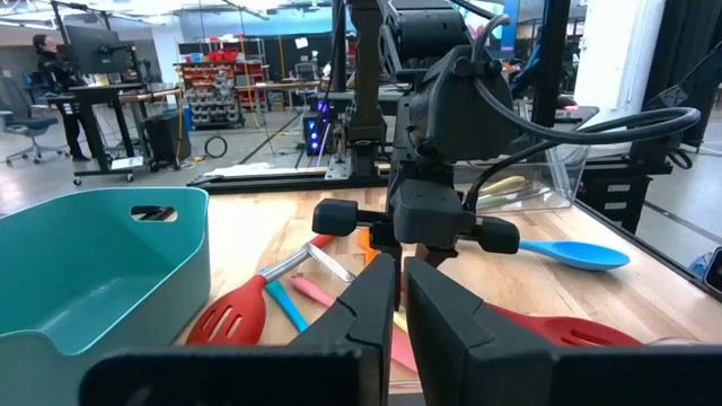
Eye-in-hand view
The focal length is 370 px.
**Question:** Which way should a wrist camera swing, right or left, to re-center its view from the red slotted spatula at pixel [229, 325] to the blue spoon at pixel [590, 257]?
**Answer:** right

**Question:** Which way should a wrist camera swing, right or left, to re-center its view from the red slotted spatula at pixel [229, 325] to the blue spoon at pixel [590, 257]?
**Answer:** right

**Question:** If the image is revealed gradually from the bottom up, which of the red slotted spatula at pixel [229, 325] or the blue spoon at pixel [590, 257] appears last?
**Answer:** the blue spoon

